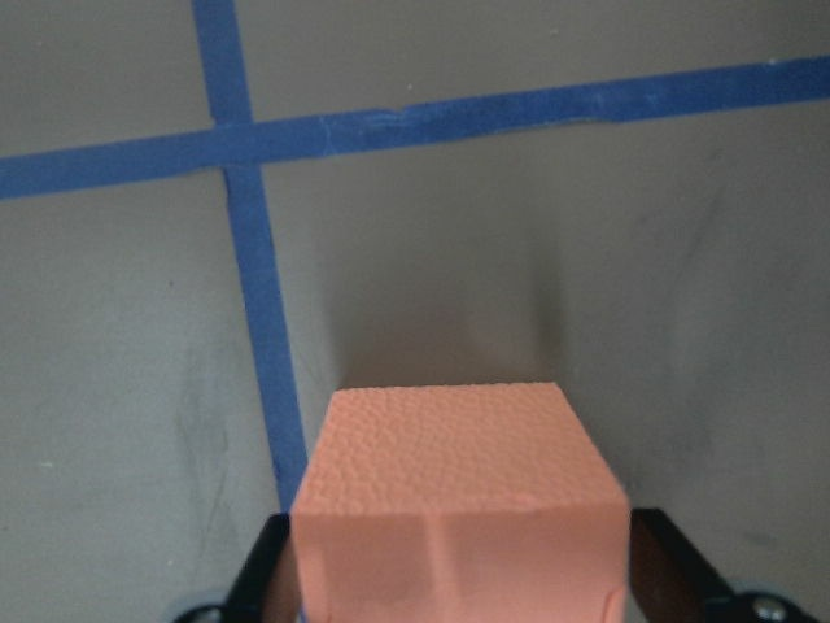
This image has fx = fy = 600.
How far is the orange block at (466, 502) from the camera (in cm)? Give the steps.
Actual size ≈ 6.0 cm
Opposite edges: (296, 502), (627, 502)
Apparent size = 627 - 296 = 331 px
Distance = focal length · actual size / apparent size = 600 · 6.0 / 331 = 10.9 cm
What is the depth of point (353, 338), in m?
0.16
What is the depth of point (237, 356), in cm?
16.2
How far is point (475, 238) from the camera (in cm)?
15.3
